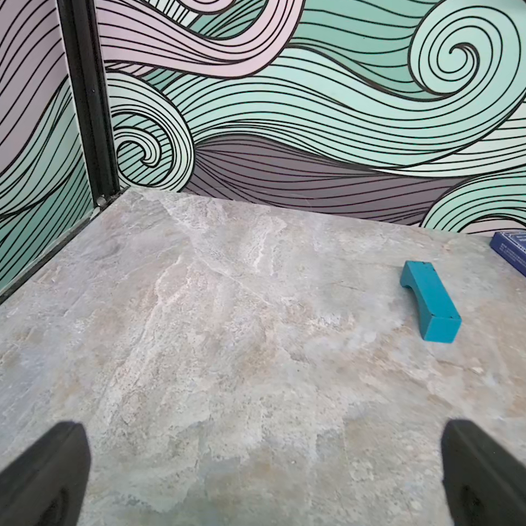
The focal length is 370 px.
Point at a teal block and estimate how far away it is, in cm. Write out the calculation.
Location: (439, 318)
Endpoints: (414, 261), (447, 342)
Size in the image = sqrt((447 - 414)^2 + (342 - 261)^2) = 87 px
Real size: about 7.5 cm
Distance from the camera = focal length * real size / size in the image = 370 * 7.5 / 87 = 31.9 cm
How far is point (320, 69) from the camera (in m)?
0.437
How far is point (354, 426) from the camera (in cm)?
24.0
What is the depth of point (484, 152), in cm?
45.0
